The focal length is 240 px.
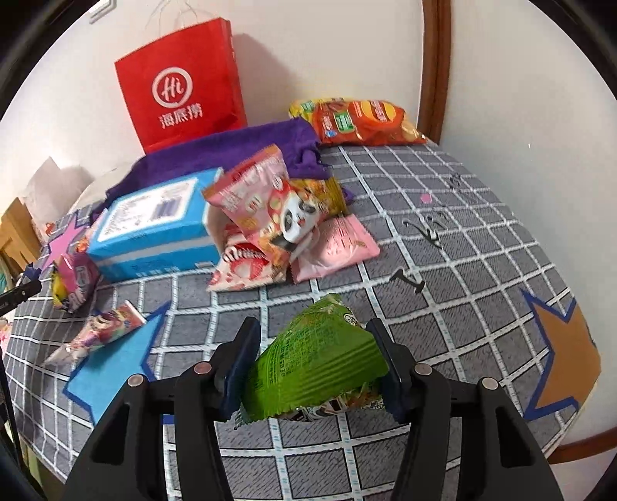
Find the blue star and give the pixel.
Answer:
[112,365]

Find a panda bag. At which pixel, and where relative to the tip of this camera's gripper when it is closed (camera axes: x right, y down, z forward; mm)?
(277, 215), offset (-27, -71, 40)

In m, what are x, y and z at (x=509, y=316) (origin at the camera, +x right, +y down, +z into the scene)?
(0.171, 0.047, 0.150)

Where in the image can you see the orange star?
(563, 358)

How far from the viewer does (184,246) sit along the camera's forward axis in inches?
7.15

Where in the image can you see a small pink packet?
[100, 332]

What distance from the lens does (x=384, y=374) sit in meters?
0.07

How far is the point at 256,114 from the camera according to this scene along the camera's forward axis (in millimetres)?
472

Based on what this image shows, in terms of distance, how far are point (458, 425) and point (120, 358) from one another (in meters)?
0.27

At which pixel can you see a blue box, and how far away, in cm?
(154, 227), 16.8 cm

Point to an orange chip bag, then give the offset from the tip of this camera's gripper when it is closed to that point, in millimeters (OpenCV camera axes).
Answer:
[362,123], offset (81, -267, 210)

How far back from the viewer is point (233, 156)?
0.35 metres

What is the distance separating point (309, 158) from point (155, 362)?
268 mm

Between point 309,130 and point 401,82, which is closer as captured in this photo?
point 309,130

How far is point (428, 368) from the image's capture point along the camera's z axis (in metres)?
0.07

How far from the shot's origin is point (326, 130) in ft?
1.10

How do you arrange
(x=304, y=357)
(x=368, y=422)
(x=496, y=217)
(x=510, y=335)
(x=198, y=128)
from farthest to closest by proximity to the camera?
(x=198, y=128) > (x=496, y=217) > (x=510, y=335) > (x=368, y=422) > (x=304, y=357)

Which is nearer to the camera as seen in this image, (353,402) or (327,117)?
(353,402)

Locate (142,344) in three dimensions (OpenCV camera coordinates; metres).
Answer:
(-0.146, 0.070, 0.155)

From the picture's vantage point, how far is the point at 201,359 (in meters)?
0.15

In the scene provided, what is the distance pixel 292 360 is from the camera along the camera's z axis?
0.251 ft

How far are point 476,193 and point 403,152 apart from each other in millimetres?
141

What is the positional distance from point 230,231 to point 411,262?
163 mm
